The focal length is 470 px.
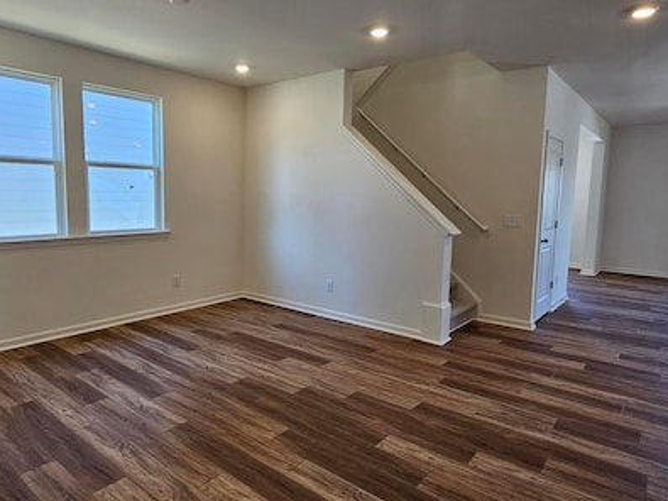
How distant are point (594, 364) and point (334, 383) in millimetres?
2127

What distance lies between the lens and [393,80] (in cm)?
546

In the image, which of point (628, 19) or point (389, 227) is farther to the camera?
point (389, 227)

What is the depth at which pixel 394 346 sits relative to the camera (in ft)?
13.5

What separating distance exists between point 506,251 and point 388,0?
9.21 ft

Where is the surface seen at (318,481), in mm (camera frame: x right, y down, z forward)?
(-79, 1045, 2122)

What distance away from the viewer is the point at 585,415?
2.98 meters

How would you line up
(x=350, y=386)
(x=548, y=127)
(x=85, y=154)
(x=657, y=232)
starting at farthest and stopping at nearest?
(x=657, y=232) → (x=548, y=127) → (x=85, y=154) → (x=350, y=386)

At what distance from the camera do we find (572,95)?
18.0ft

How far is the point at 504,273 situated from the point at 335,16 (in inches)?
118

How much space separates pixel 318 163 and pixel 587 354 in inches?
116

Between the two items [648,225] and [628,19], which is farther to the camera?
[648,225]

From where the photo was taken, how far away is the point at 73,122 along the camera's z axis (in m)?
3.76

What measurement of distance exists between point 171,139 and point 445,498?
156 inches

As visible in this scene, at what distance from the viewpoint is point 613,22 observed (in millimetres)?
3383

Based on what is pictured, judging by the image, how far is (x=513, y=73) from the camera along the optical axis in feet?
15.1

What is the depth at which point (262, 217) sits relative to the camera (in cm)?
538

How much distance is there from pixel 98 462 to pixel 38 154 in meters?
2.65

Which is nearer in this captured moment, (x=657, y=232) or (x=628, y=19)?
(x=628, y=19)

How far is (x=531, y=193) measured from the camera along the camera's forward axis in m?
4.63

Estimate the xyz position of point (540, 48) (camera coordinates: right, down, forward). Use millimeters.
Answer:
(1607, -1603, 3919)

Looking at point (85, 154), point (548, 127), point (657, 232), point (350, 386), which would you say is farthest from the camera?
point (657, 232)

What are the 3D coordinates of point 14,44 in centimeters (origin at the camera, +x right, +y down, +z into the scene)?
(-245, -158, 333)
